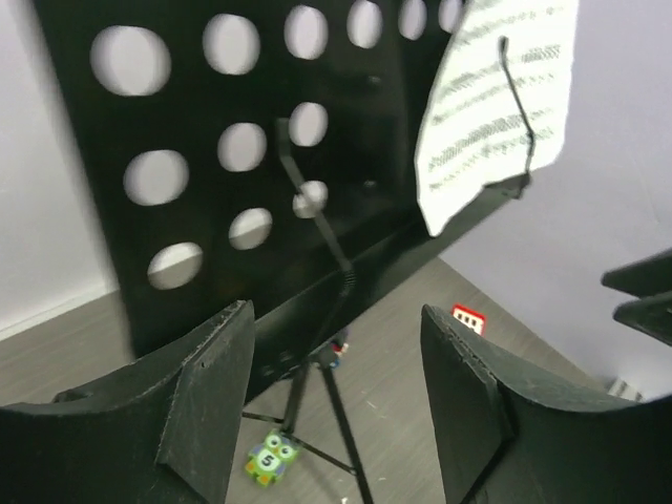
Prompt: When you look at this photo, can you tell me which of the two, pixel (x=82, y=438) or pixel (x=382, y=109), is positioned farther away from the camera that took it? Reply in plain English.
Response: That's pixel (x=382, y=109).

Prompt: Along the camera's optical axis, how much farther is pixel (x=30, y=84) than pixel (x=128, y=162)? A rough figure will do. Reply in plain English.
Response: 40cm, approximately.

Prompt: What is the depth value of pixel (x=261, y=43)? A rough figure will do. Reply in plain English.
Response: It's about 19cm away.

Prompt: What distance is pixel (x=539, y=151) from the camera at? A rough figure will do. Reply in plain English.
Response: I'd say 43cm.

Prompt: What's the straight distance from pixel (x=128, y=162) over to pixel (x=483, y=282)? A rough figure will do. Reply in plain English.
Response: They're about 91cm apart.

Prompt: Can you measure pixel (x=261, y=43) to pixel (x=82, y=438)? A rough figure will do. Reply in plain English.
Response: Somewhere around 18cm.

